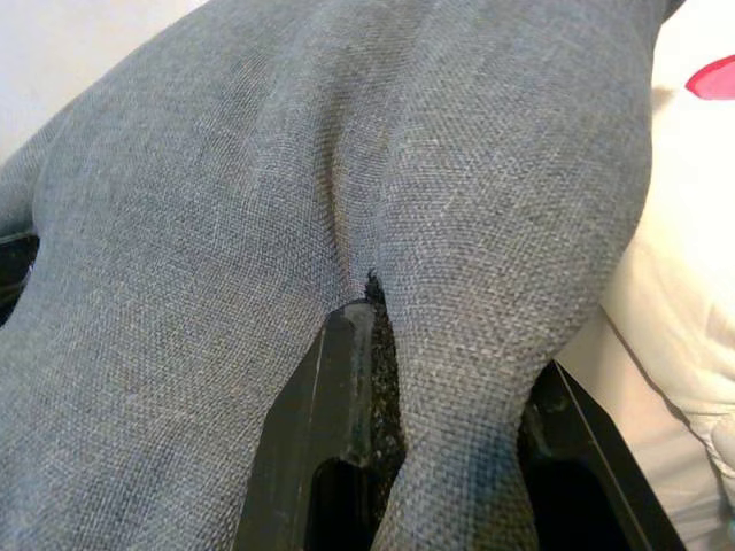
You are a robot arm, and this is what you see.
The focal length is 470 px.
how far is the spot at pixel <89, 232> from the spot at pixel <373, 273> in real life
6.9 cm
how far is the spot at pixel <357, 72> from the spot at pixel <200, 21> in real life
5.8 cm
how far is the spot at pixel <504, 318> from the spot at pixel <329, 186> in real life
5.6 cm
If I'm looking through this camera, how far away is the spot at pixel <89, 232>?
10.8 cm
